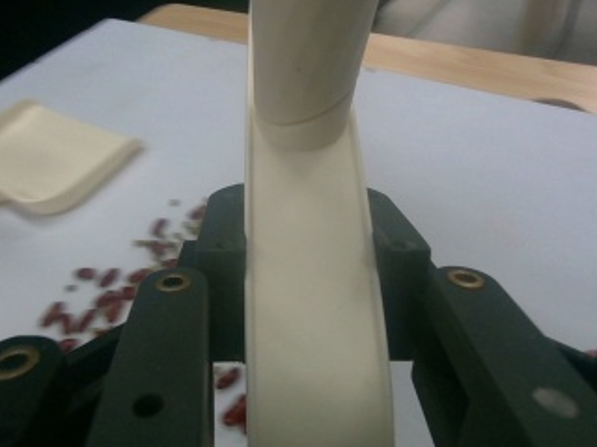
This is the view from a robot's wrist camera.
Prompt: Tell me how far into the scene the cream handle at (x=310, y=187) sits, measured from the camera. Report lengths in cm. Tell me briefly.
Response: Approximately 9.1 centimeters.

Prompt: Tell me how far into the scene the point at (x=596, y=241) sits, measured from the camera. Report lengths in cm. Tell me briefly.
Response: Approximately 24.0 centimeters.

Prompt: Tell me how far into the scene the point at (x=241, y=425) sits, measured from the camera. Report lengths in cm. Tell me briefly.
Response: Approximately 19.2 centimeters.

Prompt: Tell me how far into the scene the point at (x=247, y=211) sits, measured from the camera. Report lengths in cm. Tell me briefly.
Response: Approximately 8.9 centimeters.

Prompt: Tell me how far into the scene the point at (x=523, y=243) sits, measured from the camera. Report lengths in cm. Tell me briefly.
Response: Approximately 24.4 centimeters.

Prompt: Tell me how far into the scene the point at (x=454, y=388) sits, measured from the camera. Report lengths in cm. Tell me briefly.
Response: Approximately 6.8 centimeters.

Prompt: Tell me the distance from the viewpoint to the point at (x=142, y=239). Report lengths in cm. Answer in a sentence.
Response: I'd say 27.6 centimeters.

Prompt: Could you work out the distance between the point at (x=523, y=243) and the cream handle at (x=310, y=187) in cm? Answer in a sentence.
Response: I get 19.9 centimeters.

